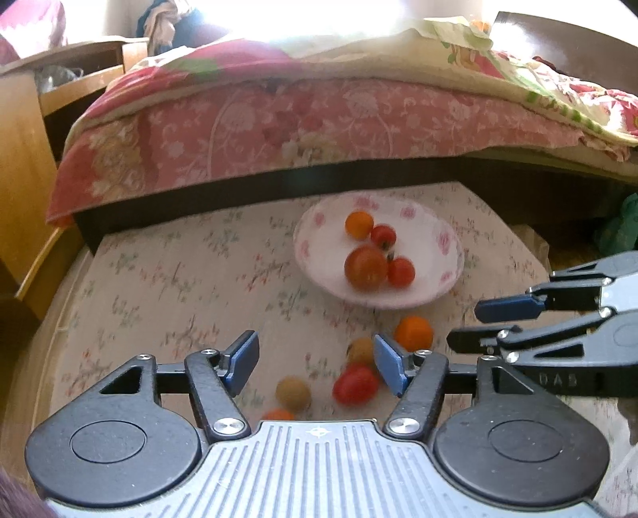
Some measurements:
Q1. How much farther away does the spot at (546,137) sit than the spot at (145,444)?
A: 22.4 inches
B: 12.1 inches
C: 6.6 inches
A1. B

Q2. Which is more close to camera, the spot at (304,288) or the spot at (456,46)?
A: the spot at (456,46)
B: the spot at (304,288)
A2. B

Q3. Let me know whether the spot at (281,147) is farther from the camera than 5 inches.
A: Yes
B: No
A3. A

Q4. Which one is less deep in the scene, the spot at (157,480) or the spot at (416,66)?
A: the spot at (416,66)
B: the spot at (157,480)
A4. B

